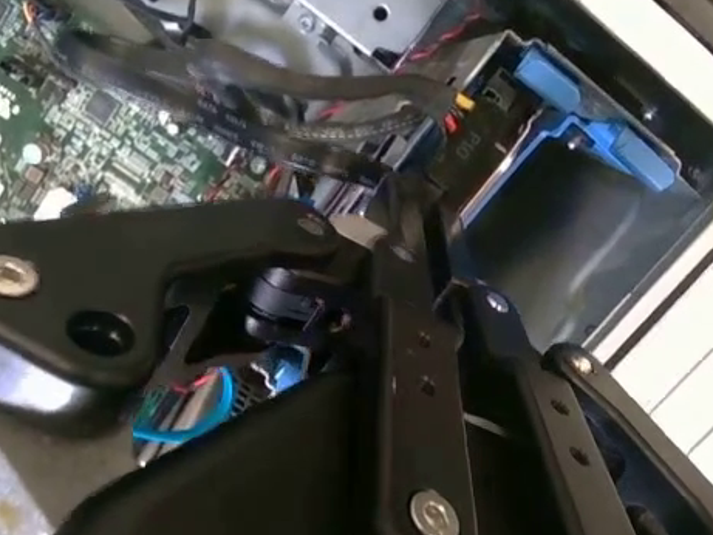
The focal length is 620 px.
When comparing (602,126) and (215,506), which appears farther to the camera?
(602,126)

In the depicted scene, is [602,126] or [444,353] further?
[602,126]

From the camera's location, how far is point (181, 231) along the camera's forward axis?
9.5 centimetres

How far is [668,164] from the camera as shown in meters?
0.149

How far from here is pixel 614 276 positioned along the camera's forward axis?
171 mm

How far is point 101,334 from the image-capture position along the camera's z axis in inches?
2.97

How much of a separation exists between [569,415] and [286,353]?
5.2 cm

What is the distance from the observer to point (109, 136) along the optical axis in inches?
11.42

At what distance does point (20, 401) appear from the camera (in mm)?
68

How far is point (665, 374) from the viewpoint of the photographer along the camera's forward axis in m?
0.337

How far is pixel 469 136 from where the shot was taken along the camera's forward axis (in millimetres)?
150

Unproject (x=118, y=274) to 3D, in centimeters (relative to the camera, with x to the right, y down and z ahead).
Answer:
(-3.1, 0.1, 8.1)

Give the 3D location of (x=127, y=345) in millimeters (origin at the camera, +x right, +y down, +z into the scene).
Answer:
(-27, 9, 74)

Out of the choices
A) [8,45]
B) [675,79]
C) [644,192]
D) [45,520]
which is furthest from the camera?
[8,45]

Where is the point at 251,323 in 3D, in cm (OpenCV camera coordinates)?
(-1.8, 1.0, 10.8)

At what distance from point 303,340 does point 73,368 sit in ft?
0.158

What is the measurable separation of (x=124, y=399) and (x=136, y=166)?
0.245m

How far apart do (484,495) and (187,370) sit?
4.7cm

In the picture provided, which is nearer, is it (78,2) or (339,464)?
(339,464)

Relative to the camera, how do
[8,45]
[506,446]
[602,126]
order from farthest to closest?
[8,45] > [602,126] > [506,446]

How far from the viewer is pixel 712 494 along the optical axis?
93mm

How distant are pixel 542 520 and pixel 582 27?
0.115 meters

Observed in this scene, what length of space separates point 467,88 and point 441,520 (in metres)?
0.110
